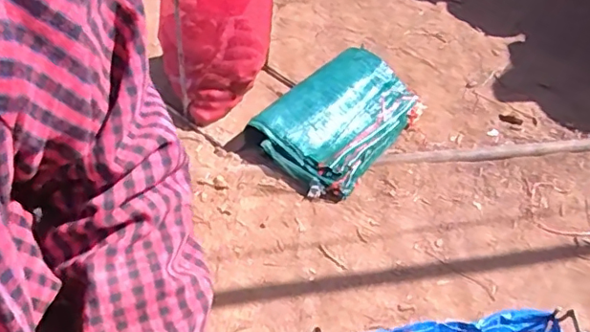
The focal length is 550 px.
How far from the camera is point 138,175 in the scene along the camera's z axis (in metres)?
0.372

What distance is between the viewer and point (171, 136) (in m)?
0.381

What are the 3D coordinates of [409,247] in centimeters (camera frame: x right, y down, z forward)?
(33.5, 23.2, 158.5)

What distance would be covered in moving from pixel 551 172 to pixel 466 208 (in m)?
0.375

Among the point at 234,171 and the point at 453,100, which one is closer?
the point at 234,171

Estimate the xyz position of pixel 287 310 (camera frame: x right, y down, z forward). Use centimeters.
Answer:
(-1.5, 36.8, 144.9)

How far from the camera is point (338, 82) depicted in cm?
179.1

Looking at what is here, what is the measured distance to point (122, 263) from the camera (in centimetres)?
37.0

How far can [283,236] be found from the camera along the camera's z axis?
1.572 meters

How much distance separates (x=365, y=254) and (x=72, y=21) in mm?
1382

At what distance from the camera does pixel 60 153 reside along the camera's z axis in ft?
1.015

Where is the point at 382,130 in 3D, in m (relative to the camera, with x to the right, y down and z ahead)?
(0.294, -0.120, 1.791)

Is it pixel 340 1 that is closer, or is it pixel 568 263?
pixel 568 263

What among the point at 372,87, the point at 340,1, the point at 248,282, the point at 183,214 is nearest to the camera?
the point at 183,214

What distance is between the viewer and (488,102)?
1.996 m

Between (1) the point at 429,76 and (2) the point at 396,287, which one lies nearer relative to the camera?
(2) the point at 396,287

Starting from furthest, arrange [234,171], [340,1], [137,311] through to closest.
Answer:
[340,1], [234,171], [137,311]

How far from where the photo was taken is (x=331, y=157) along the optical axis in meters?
1.631

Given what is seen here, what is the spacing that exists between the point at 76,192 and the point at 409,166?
1453 mm

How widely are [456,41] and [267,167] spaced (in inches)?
41.59

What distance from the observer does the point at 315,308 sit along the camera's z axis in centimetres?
145.7

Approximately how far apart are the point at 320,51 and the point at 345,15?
26.0 cm

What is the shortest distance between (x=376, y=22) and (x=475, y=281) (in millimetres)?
1169
